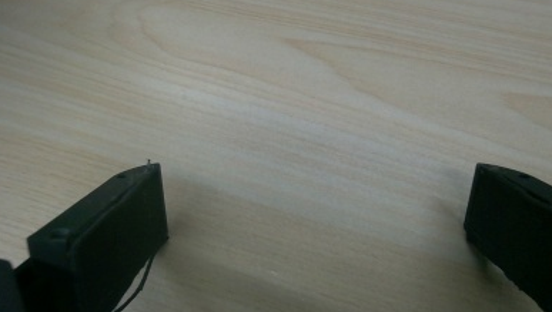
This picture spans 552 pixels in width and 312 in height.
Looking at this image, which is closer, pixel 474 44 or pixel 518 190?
pixel 518 190

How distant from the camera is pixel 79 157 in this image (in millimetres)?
113

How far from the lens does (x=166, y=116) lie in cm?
11.8

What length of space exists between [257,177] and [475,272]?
7.2 cm

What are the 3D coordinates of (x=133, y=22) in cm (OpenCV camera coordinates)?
(-6.4, -6.0, 13.9)

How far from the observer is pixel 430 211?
0.314ft

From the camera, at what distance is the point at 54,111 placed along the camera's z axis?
0.399ft

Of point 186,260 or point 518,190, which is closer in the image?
point 518,190

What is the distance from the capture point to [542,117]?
10.7 centimetres

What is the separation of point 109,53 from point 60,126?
0.120 ft

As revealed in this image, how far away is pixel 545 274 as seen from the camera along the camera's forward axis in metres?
0.061

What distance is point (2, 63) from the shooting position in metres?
0.134

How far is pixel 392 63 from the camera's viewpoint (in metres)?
0.120

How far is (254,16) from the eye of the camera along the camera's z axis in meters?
0.136

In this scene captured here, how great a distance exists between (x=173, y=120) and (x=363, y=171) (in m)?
0.071

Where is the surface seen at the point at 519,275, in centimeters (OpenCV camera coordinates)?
(5.4, 2.7, 6.7)

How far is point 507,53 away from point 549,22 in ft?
0.090

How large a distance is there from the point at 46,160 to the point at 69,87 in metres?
0.032

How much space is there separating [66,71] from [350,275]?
0.135m

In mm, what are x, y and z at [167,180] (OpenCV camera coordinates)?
(-37, 8, 107)

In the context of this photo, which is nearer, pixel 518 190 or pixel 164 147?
pixel 518 190

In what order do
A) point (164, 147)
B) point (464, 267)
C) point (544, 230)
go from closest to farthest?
point (544, 230), point (464, 267), point (164, 147)

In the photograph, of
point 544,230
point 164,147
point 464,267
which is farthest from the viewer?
point 164,147
